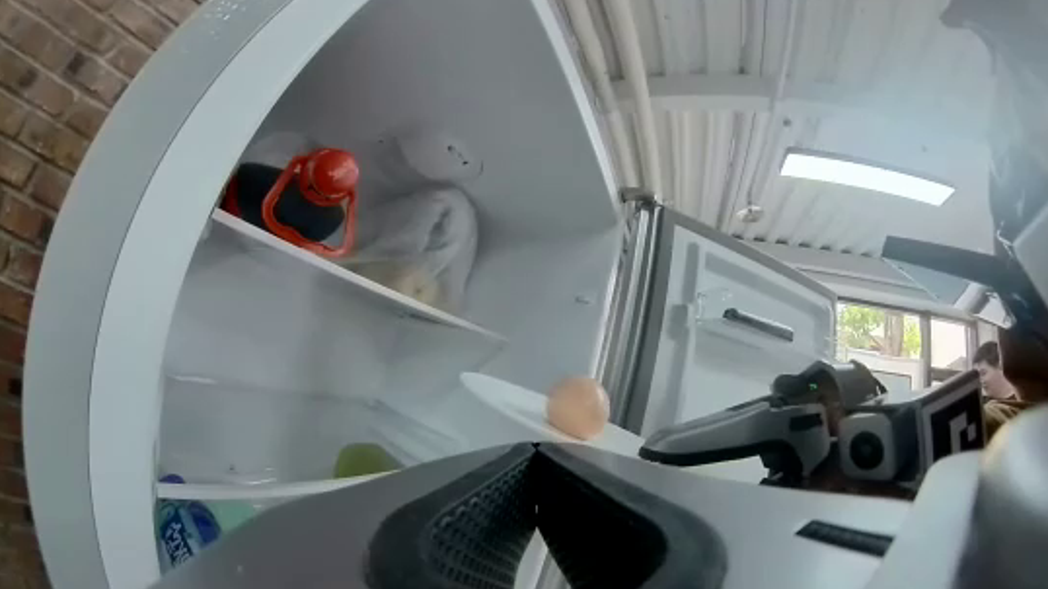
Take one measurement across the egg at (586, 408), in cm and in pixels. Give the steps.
Physical span ≈ 3.9 cm
Edges: (548, 408), (608, 408)
Span in pixels = 608 - 548 = 60 px
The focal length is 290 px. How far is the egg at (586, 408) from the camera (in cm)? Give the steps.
Distance = focal length * physical span / span in pixels = 290 * 3.9 / 60 = 18.9 cm
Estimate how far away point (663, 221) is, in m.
0.433
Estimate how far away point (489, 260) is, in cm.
54.0
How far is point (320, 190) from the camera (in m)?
0.167
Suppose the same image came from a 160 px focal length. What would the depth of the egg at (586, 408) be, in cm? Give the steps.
Distance = focal length * physical span / span in pixels = 160 * 3.9 / 60 = 10.4 cm
